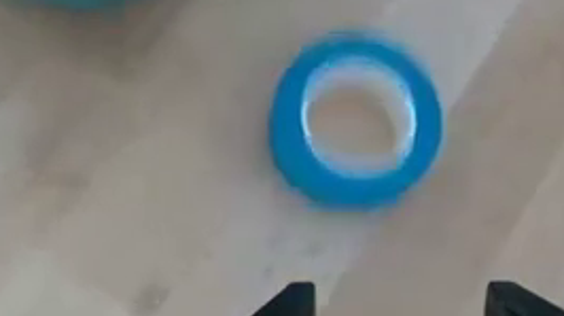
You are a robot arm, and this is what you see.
**The blue tape roll width in cm? Leave out the unit.**
6.5

